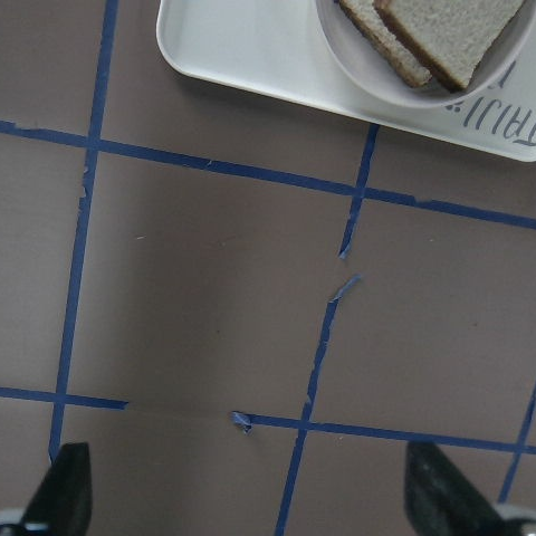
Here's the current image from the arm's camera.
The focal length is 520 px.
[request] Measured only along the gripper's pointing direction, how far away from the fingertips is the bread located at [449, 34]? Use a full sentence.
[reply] In the pointing direction, the distance still to close between the jaws and the bread located at [449, 34] is 0.277 m.
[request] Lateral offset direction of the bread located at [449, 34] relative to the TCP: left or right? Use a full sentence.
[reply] Measured against the claw, the bread located at [449, 34] lies right.
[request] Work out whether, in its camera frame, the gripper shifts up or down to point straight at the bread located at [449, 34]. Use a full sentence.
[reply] In the gripper's camera frame, the direction toward the bread located at [449, 34] is up.
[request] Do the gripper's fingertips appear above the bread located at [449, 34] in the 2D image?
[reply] No.
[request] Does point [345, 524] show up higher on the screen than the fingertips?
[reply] No.
